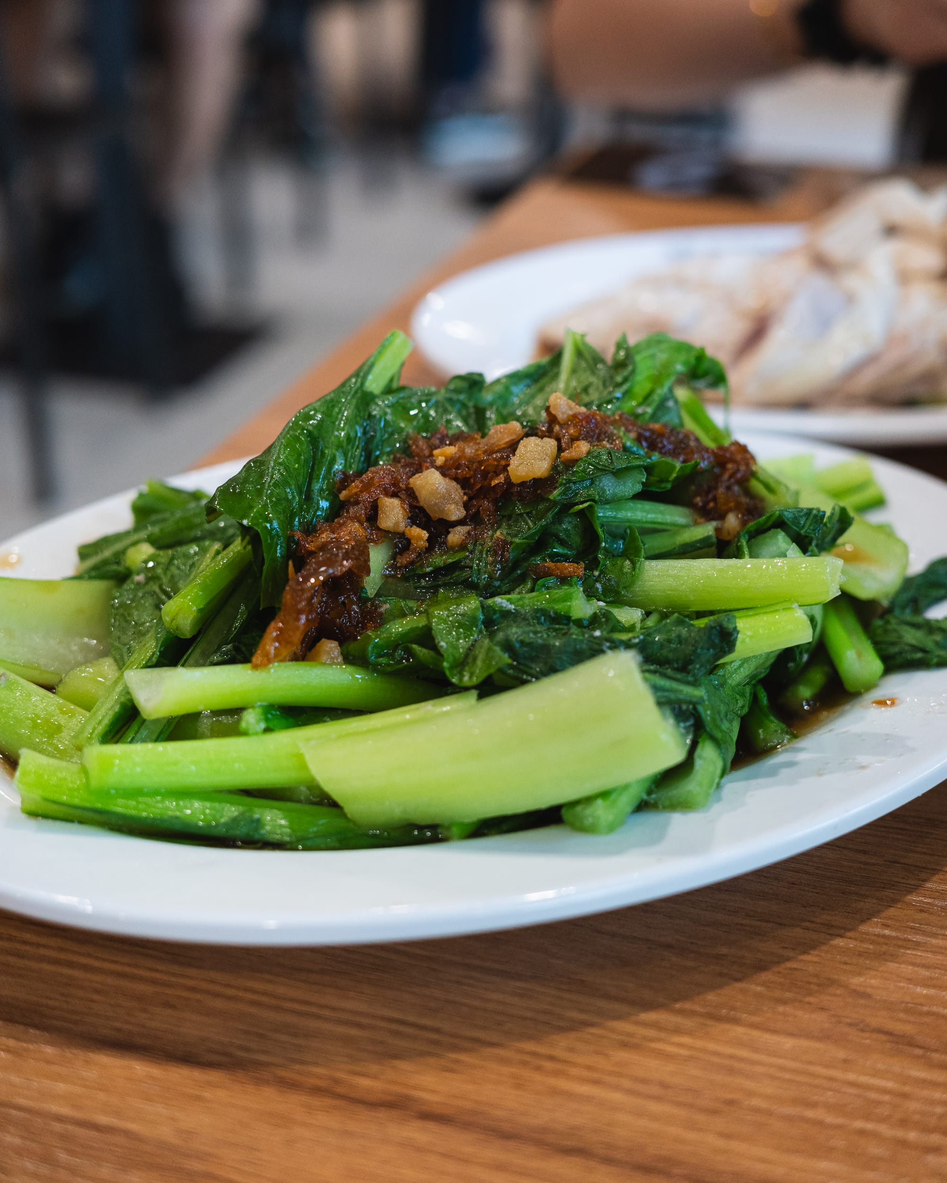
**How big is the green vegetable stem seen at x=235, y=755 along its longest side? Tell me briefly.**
That's around 9.4 centimetres.

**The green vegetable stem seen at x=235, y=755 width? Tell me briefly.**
Best guess: 1.1 centimetres.

